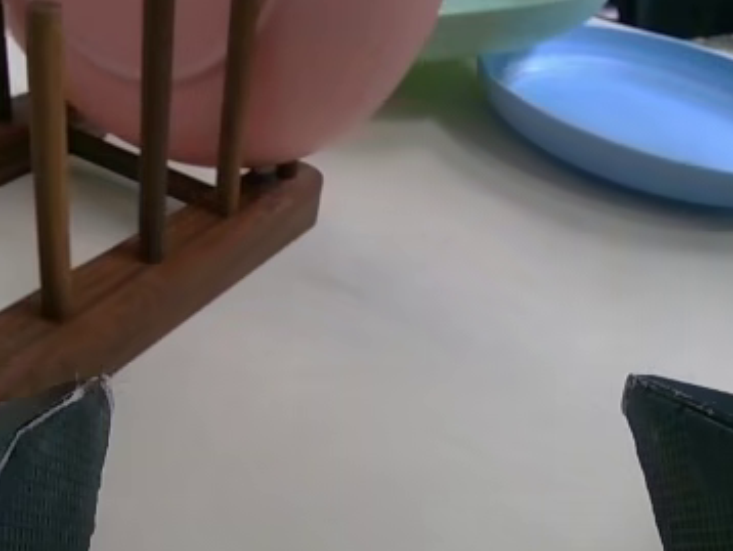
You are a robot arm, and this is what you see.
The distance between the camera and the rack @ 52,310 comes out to 20 cm.
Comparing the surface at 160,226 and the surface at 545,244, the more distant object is the surface at 545,244.
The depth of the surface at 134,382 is 21 cm.
